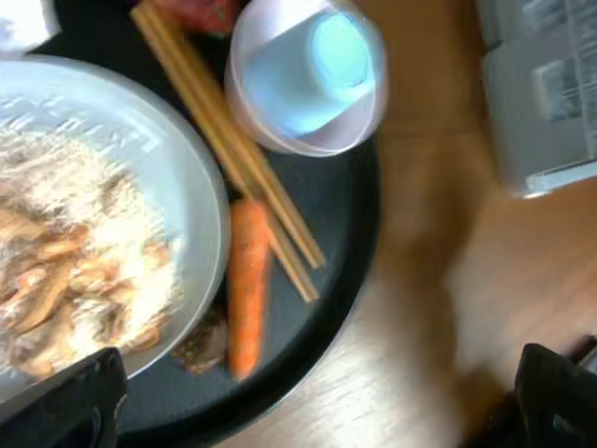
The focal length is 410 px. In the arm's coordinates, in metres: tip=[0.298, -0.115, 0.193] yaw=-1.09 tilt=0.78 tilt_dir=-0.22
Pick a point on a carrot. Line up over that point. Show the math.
Carrot: at (246, 274)
Going straight down, the gripper lands at: (159, 302)
Error right in the picture ≈ 0.053 m
Error up in the picture ≈ 0.019 m
Picture right, in the arm's axes = (cos(yaw), sin(yaw)) = (cos(-1.09), sin(-1.09)) = (0.462, -0.887)
Picture up, in the arm's axes = (-sin(yaw), cos(yaw)) = (0.887, 0.462)
Move = error right * picture right + error up * picture up = 0.053 * (0.462, -0.887) + 0.019 * (0.887, 0.462) = (0.041, -0.038) m
New position = tip + move = (0.298, -0.115) + (0.041, -0.038) = (0.339, -0.153) m
Length of the move = sqrt(0.041^2 + (-0.038)^2) = 0.056 m
Lined up before the move (within 0.02 m)? 0.056 >= 0.02, so no
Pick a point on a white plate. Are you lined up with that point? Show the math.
White plate: at (54, 93)
Going straight down, the gripper lands at: (159, 302)
Error right in the picture ≈ -0.065 m
Error up in the picture ≈ 0.123 m
Picture right, in the arm's axes = (cos(yaw), sin(yaw)) = (cos(-1.09), sin(-1.09)) = (0.462, -0.887)
Picture up, in the arm's axes = (-sin(yaw), cos(yaw)) = (0.887, 0.462)
Move = error right * picture right + error up * picture up = -0.065 * (0.462, -0.887) + 0.123 * (0.887, 0.462) = (0.079, 0.114) m
New position = tip + move = (0.298, -0.115) + (0.079, 0.114) = (0.377, -0.001) m
Length of the move = sqrt(0.079^2 + 0.114^2) = 0.139 m
Lined up (within 0.02 m)? 0.139 >= 0.02, so no
